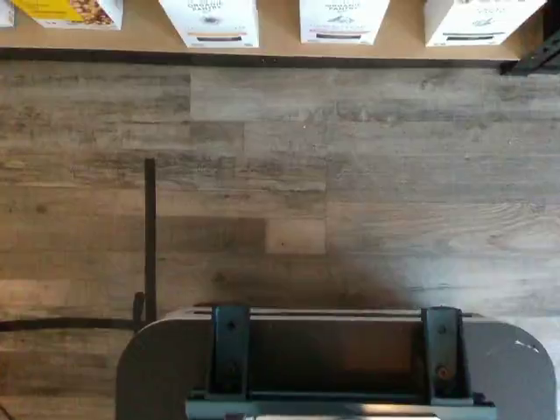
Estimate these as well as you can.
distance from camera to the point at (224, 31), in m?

Close to 0.805m.

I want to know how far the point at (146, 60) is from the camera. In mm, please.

Roughly 947mm.

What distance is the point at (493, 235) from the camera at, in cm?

It's 93.6cm away.

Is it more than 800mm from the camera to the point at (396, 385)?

no

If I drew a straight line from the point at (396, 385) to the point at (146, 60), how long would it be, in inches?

They're about 27.3in apart.

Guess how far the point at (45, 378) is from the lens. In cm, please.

Roughly 95.3cm from the viewpoint.

